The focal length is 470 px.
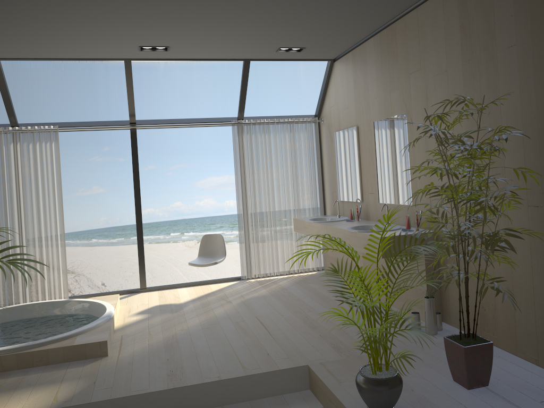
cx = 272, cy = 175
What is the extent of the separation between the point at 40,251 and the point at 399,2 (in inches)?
186

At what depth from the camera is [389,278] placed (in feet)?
8.89

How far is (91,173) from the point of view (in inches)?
600

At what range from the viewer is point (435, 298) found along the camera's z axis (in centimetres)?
400

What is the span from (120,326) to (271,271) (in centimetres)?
223

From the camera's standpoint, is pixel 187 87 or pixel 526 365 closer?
pixel 526 365

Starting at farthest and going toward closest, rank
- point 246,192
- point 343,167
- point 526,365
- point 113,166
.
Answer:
point 113,166 > point 246,192 > point 343,167 > point 526,365

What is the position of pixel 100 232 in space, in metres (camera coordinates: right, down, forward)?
(-5.59, 1.84, 15.30)

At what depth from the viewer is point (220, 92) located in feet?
53.7

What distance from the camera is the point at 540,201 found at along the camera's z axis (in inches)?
116

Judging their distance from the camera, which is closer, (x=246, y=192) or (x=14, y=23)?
(x=14, y=23)

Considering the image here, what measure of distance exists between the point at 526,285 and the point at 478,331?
69cm

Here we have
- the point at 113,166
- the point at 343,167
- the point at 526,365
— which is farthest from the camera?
the point at 113,166

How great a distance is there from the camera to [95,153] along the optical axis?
603 inches

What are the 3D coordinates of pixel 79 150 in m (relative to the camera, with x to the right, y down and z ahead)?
(-6.19, -0.81, 15.11)

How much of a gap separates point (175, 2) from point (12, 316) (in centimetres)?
362

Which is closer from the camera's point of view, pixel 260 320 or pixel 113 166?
pixel 260 320

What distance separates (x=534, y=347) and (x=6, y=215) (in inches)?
211

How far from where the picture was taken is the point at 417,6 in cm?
408

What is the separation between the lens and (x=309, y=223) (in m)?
5.57

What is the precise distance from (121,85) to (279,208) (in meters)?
11.3

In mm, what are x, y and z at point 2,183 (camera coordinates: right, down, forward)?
(-3110, 90, 5435)

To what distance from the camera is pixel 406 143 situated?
441 cm
